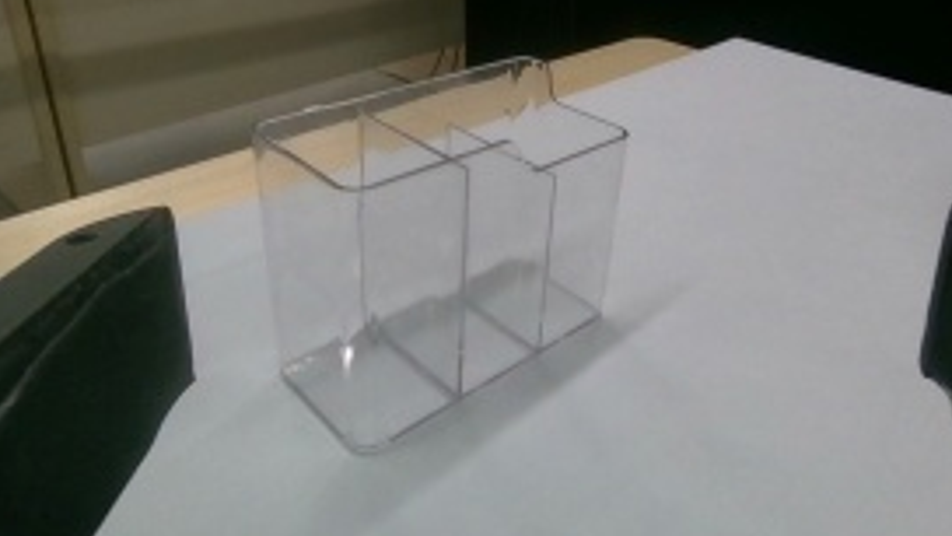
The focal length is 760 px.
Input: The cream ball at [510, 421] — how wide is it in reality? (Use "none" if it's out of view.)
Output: none
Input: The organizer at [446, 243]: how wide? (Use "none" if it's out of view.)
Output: Around 0.13 m, I'd say.
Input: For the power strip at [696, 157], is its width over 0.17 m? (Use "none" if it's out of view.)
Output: none
